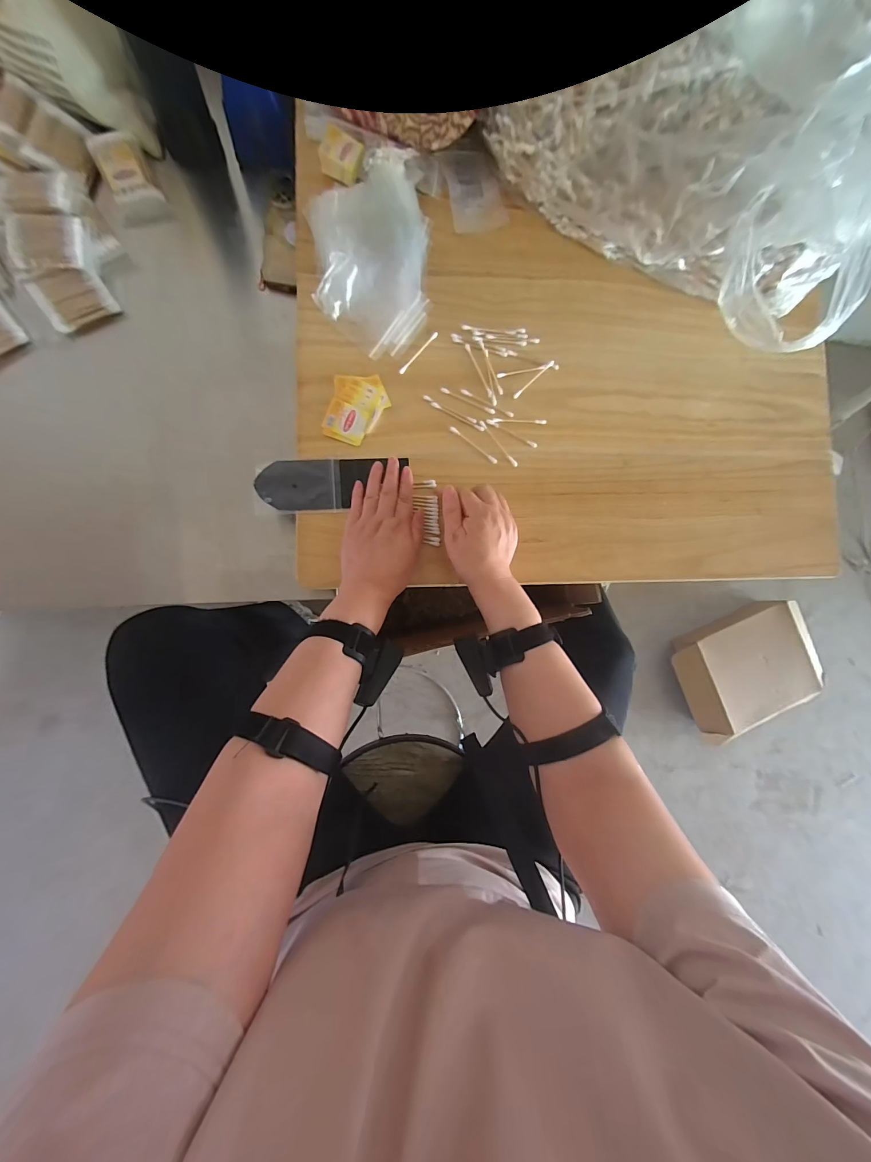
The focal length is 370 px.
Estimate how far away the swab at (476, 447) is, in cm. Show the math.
Endpoints: (449, 426), (497, 463)
Physical size ≈ 7.6 cm
Size in pixels = √((497 − 449)² + (463 − 426)²) = 61 px
Depth = focal length × physical size / size in pixels = 370 × 7.6 / 61 = 46.1 cm
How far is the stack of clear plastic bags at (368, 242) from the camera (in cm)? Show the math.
Endpoints: (380, 152), (396, 356)
Physical size ≈ 25.1 cm
Size in pixels = √((396 − 380)² + (356 − 152)²) = 205 px
Depth = focal length × physical size / size in pixels = 370 × 25.1 / 205 = 45.3 cm
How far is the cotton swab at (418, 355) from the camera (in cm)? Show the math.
Endpoints: (437, 332), (399, 374)
Physical size ≈ 7.2 cm
Size in pixels = √((437 − 399)² + (374 − 332)²) = 57 px
Depth = focal length × physical size / size in pixels = 370 × 7.2 / 57 = 46.7 cm
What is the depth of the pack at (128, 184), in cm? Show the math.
Endpoints: (107, 132), (150, 223)
Physical size ≈ 12.5 cm
Size in pixels = √((150 − 107)² + (223 − 132)²) = 101 px
Depth = focal length × physical size / size in pixels = 370 × 12.5 / 101 = 45.8 cm
